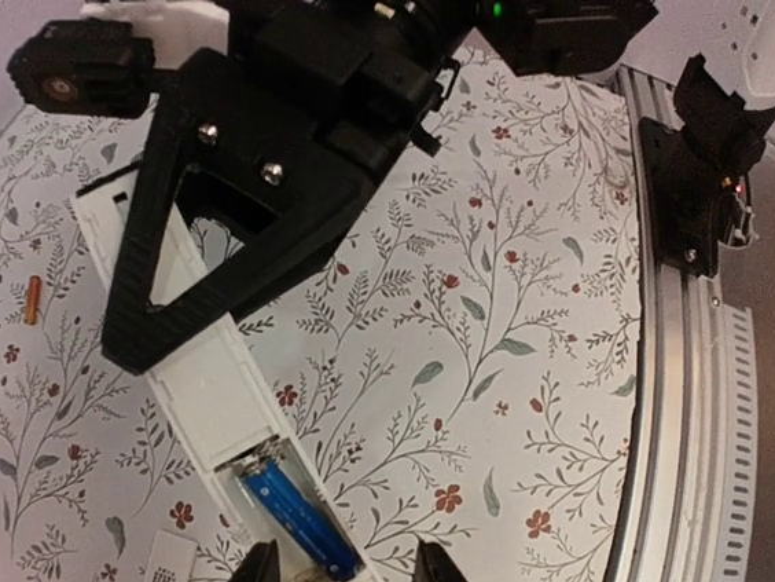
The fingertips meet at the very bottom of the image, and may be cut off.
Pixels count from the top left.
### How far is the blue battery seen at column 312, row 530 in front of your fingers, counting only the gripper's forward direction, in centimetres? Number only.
2.3

